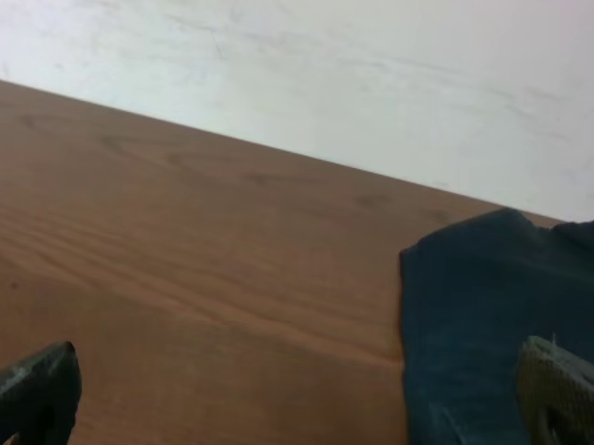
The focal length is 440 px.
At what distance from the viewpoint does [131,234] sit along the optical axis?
39.8 centimetres

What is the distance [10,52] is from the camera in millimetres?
623

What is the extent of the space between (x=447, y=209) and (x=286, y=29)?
0.30m

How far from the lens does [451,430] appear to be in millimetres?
285

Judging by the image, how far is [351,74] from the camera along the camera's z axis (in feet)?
1.80

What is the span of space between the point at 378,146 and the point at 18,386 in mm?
550

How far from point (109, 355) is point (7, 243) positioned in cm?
15.0

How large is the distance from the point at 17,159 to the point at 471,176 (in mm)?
543

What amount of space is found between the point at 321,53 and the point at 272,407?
0.42 metres

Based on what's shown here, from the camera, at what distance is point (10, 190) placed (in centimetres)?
41.7

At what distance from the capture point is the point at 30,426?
8.1cm

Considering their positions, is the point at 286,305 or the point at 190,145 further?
the point at 190,145

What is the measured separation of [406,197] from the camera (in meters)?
0.57

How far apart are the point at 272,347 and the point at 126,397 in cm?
10.2

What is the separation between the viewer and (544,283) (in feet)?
1.33

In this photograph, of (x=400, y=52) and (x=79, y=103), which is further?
(x=79, y=103)

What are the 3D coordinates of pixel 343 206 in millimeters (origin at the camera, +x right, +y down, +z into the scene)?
(54, -18, 516)

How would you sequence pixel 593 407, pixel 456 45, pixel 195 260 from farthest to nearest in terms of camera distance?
pixel 456 45 → pixel 195 260 → pixel 593 407

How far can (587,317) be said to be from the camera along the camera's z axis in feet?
1.25

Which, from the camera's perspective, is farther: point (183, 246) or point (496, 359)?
point (183, 246)

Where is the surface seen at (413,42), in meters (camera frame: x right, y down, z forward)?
(0.137, -0.212, 0.519)

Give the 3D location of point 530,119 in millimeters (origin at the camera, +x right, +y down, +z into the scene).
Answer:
(285, -126, 538)

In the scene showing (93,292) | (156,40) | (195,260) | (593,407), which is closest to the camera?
(593,407)
